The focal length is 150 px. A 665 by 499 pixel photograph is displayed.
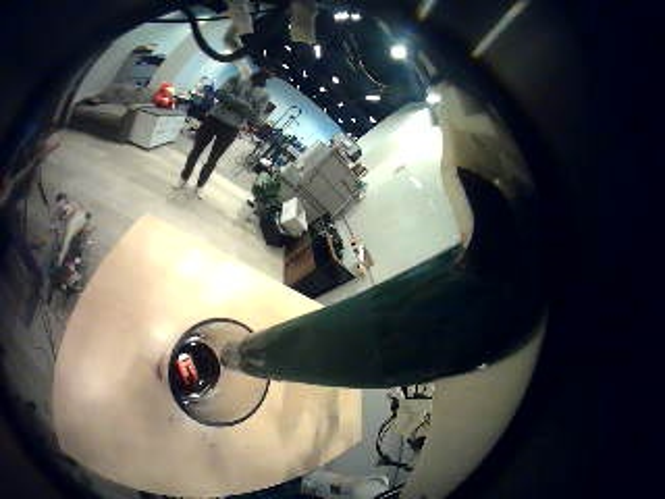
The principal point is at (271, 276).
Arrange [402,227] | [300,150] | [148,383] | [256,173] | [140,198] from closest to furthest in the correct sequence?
1. [148,383]
2. [140,198]
3. [402,227]
4. [256,173]
5. [300,150]

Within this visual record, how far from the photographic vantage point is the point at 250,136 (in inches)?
161.49

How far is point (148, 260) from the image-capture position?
35.0 cm

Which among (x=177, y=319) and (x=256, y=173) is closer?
(x=177, y=319)

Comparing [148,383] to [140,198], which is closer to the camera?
[148,383]

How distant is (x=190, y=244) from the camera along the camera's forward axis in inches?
18.28

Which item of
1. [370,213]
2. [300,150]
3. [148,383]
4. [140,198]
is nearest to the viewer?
[148,383]

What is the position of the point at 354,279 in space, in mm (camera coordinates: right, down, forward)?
(909, 32, 1575)

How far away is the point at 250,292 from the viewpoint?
1.762ft

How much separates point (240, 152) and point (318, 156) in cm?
275.5

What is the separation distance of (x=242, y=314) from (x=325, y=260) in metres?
1.277

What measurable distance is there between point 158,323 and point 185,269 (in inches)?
6.77

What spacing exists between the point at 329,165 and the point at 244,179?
1.651 m

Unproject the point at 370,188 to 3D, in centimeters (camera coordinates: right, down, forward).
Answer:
(145.8, -129.6, 182.8)

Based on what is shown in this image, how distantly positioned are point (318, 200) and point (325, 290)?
4.102 ft

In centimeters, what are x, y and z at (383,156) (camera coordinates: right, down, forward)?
(182.5, -195.1, 174.1)

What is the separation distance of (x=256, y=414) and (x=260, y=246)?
1797 mm

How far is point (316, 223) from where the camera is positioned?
1.918 metres

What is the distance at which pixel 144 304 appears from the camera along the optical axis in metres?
0.301

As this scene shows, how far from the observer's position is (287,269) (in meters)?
1.953

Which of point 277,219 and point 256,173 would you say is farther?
point 256,173

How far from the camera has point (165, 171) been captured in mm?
1433

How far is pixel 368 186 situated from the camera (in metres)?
1.875
